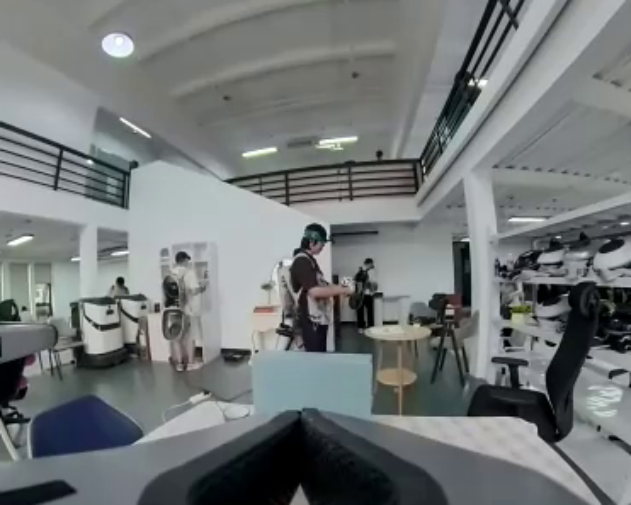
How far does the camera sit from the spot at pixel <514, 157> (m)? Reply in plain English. The distance between the camera and the spot at pixel <514, 157> comes out to 2.72 meters.
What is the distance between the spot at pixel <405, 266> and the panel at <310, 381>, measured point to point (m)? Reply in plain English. The distance of the spot at pixel <405, 266> from the panel at <310, 381> is about 5.75 meters.
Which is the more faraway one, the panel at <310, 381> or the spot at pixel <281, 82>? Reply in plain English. Between the panel at <310, 381> and the spot at pixel <281, 82>, the greater distance from the camera belongs to the spot at pixel <281, 82>.
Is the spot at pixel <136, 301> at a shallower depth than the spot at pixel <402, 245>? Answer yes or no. Yes
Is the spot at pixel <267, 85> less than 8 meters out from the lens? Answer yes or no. Yes
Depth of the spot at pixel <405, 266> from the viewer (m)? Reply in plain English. Relative to the camera, the spot at pixel <405, 266> sits at a depth of 5.80 meters.
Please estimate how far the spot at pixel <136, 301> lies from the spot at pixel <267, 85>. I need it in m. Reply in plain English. The distance separating the spot at pixel <136, 301> and the spot at pixel <267, 85> is roughly 5.67 meters.
